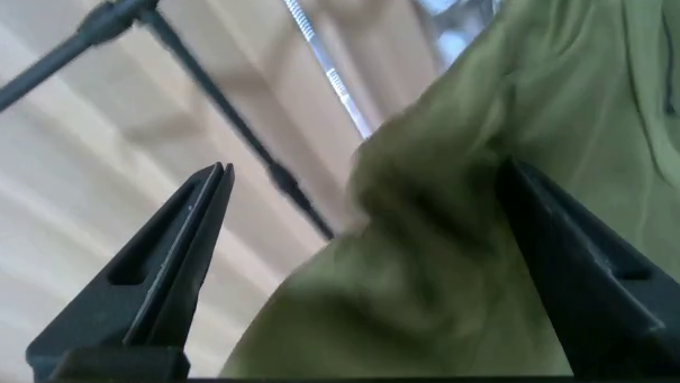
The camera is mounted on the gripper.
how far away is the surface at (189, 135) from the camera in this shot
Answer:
about 29.6 inches
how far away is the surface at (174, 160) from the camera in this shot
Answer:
about 29.8 inches
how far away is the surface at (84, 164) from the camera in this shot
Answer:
about 28.6 inches
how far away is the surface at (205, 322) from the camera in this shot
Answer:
about 43.5 inches
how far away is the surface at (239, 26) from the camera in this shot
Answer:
about 25.3 inches
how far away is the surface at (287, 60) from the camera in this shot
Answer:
about 27.2 inches
